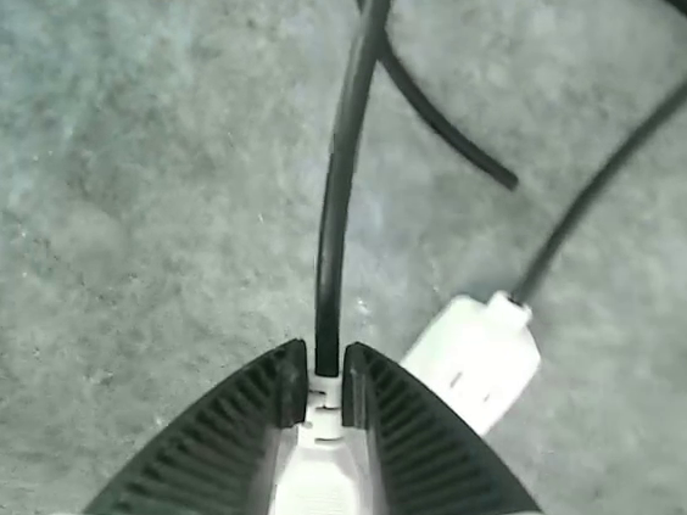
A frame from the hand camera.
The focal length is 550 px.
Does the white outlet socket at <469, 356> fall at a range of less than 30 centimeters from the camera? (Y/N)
Y.

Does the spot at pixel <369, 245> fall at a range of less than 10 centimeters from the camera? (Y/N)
N.

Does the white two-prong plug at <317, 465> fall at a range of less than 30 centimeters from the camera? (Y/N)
Y.

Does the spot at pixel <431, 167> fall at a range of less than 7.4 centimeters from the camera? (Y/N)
N.

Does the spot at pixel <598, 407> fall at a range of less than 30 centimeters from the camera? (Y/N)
Y.

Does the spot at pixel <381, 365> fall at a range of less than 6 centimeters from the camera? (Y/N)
N.

